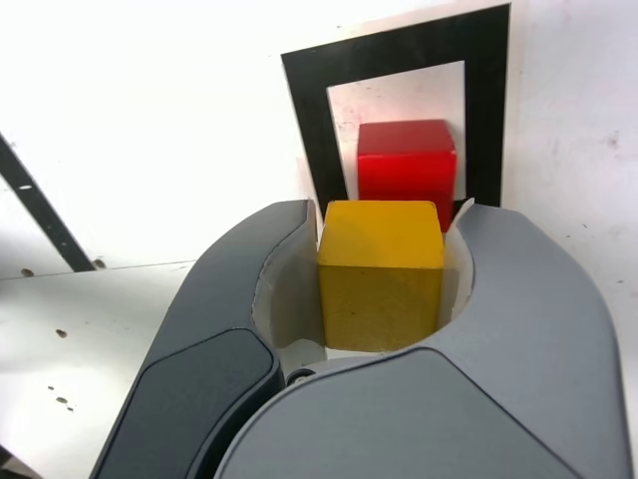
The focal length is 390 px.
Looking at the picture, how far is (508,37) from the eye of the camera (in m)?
0.162

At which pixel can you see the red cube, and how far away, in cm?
(407,173), 16.0 cm

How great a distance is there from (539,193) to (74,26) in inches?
9.57

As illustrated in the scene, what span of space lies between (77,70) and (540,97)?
223 millimetres

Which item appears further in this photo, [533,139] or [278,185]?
[278,185]

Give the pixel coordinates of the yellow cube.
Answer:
(381,275)

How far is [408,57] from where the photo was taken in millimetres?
171

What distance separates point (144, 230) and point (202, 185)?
0.057 metres

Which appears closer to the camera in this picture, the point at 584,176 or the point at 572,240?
the point at 584,176

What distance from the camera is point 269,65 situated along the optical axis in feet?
0.593

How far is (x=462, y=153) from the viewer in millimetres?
193

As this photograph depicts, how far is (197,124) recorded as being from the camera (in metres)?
0.202

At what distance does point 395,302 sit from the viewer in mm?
121

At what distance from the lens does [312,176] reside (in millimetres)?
212

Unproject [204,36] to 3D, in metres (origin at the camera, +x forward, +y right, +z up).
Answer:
(0.177, -0.051, 0.093)

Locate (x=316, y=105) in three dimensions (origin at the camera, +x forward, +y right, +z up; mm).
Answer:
(189, 0, 65)

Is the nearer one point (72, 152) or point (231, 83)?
point (231, 83)

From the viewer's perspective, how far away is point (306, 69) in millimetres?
180

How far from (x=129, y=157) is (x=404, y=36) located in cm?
15.8
